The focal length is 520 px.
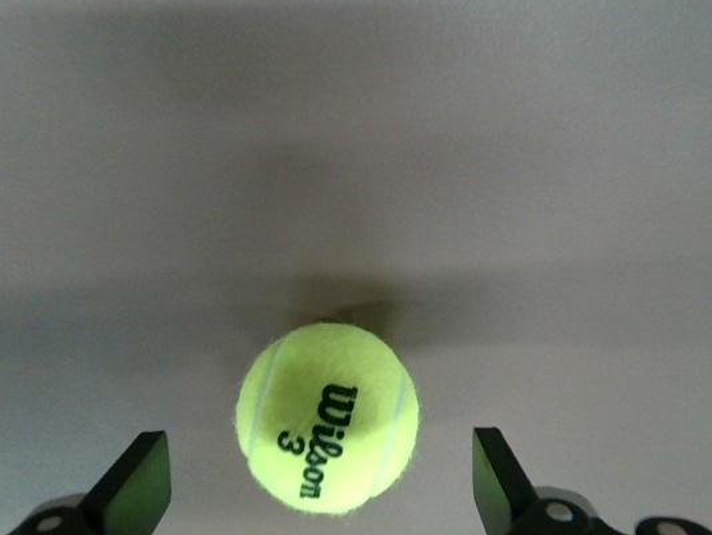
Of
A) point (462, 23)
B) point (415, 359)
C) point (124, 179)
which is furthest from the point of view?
point (415, 359)

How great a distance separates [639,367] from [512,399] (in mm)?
57

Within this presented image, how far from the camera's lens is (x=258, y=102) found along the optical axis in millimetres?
175

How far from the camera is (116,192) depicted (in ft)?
0.63

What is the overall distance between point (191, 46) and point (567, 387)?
0.21 m

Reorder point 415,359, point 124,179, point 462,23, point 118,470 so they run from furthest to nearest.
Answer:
1. point 415,359
2. point 124,179
3. point 462,23
4. point 118,470

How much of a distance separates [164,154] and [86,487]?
188mm

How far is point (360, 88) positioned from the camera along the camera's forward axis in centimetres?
17.3

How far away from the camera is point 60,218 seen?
197 millimetres

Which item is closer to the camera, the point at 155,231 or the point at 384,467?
the point at 384,467

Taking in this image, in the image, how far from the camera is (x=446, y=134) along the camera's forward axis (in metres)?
0.18

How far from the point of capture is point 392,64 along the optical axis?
169 millimetres

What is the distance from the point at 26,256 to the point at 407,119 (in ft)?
0.53

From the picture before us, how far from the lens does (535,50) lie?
0.17m

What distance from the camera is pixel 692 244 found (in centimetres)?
19.9

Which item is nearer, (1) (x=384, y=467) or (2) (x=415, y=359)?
(1) (x=384, y=467)

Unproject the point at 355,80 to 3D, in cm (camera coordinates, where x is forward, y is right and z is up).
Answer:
(17.2, 0.0, 6.3)

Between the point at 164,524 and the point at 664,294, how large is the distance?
0.27 meters

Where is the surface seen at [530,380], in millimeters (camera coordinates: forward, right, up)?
(232, 78, -50)

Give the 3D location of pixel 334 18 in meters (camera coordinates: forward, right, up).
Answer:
(0.163, -0.007, 0.080)

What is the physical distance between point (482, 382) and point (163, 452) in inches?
5.49

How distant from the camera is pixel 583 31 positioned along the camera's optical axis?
0.16 meters

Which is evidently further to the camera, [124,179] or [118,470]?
[124,179]
